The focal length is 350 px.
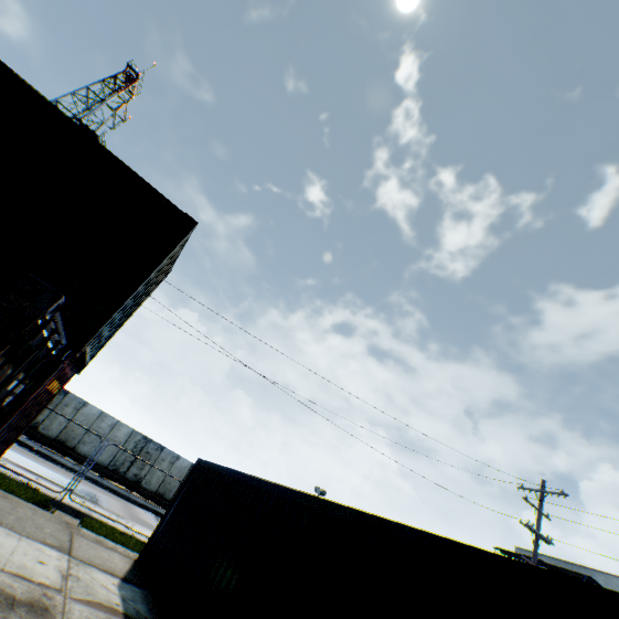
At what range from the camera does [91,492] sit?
1661cm

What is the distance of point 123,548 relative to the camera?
9703mm

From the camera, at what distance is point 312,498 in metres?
5.52

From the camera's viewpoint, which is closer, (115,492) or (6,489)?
(6,489)

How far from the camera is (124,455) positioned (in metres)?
23.5

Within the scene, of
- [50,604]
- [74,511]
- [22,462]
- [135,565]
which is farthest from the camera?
[22,462]

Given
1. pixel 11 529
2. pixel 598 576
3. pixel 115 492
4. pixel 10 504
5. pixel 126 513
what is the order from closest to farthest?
pixel 11 529, pixel 10 504, pixel 126 513, pixel 115 492, pixel 598 576

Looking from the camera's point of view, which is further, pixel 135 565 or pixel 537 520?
pixel 537 520

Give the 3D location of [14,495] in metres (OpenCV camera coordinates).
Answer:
(-7.85, 4.95, 9.03)

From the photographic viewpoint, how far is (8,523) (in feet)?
23.2

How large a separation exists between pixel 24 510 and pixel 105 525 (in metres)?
3.28

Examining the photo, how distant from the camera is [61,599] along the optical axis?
17.4 feet

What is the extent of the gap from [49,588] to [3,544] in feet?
4.77

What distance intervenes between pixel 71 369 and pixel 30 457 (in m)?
15.9

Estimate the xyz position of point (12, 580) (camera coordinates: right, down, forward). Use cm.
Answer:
(-450, 410, 508)

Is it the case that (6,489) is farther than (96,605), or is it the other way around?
(6,489)

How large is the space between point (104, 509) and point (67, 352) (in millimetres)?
12457

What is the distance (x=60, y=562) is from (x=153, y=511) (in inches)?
668

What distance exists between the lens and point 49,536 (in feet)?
24.8

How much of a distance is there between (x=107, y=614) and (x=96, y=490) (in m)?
15.3

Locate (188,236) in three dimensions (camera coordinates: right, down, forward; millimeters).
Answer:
(-2267, -1342, 6582)

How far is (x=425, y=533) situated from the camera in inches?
146

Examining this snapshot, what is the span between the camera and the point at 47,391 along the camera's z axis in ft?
18.3
